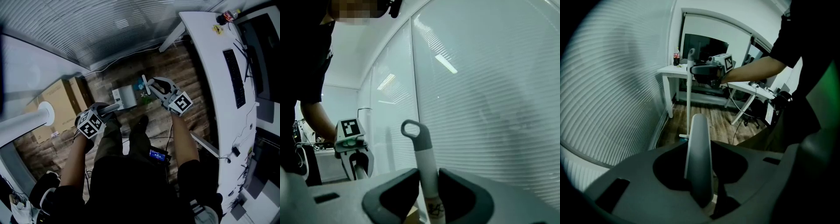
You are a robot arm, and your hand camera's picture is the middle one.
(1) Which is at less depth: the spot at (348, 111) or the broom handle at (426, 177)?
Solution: the broom handle at (426, 177)
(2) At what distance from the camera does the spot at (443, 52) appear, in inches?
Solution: 22.0 inches
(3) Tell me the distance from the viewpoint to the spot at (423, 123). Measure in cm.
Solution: 62.6 centimetres
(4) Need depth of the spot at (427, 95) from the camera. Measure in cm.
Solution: 62.5 centimetres
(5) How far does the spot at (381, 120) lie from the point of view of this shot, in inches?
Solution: 44.6 inches
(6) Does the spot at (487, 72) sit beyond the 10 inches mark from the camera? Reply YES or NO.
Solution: YES
